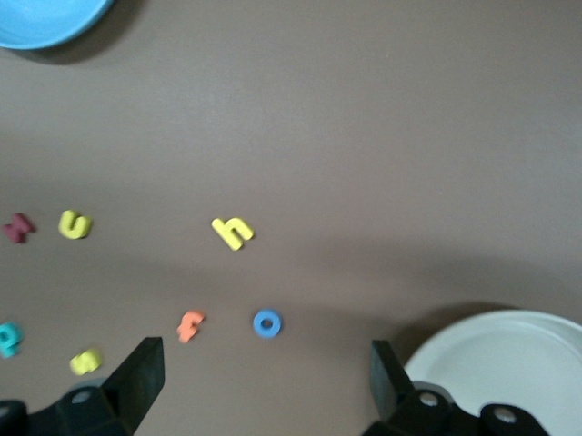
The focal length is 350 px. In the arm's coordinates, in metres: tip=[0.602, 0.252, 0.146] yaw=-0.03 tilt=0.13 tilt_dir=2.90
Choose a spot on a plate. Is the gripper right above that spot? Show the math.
Plate: at (518, 358)
Going straight down, the gripper lands at: (301, 269)
Gap right in the image ≈ 0.185 m
Gap up in the image ≈ -0.073 m
Image right, in the arm's axes = (cos(yaw), sin(yaw)) = (cos(-0.03), sin(-0.03)) = (1.000, -0.030)
Image up, in the arm's axes = (-sin(yaw), cos(yaw)) = (0.030, 1.000)
Move = gap right × image right + gap up × image up = 0.185 × (1.000, -0.030) + (-0.073) × (0.030, 1.000) = (0.183, -0.079) m
Goal = tip + move = (0.602, 0.252) + (0.183, -0.079) = (0.785, 0.173) m
Length of the move = √(0.183² + (-0.079)²) = 0.199 m
Lined up (within 0.02 m)? 0.199 ≥ 0.02, so no
